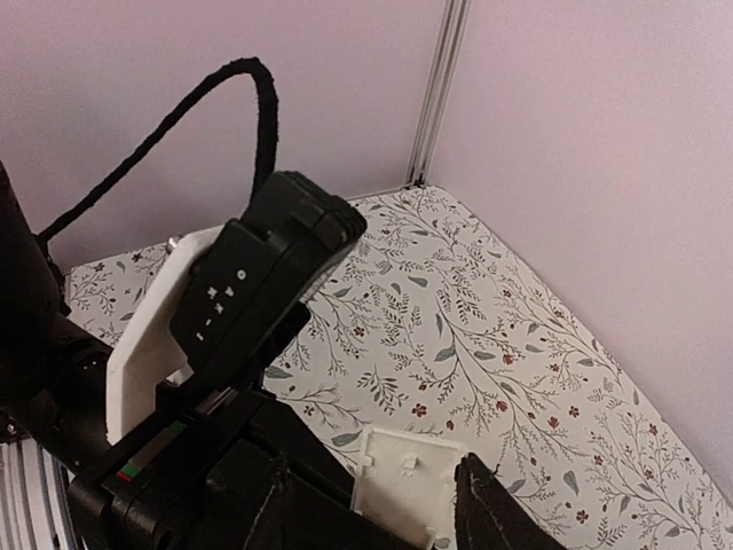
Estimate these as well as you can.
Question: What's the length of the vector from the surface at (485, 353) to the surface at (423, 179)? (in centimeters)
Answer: 45.4cm

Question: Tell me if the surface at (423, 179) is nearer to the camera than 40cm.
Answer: No

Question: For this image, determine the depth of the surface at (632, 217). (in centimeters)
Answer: 45.5cm

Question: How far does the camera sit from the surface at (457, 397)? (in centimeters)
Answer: 44.3cm

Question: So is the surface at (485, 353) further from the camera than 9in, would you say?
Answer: Yes

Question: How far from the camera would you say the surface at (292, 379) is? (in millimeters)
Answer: 428mm

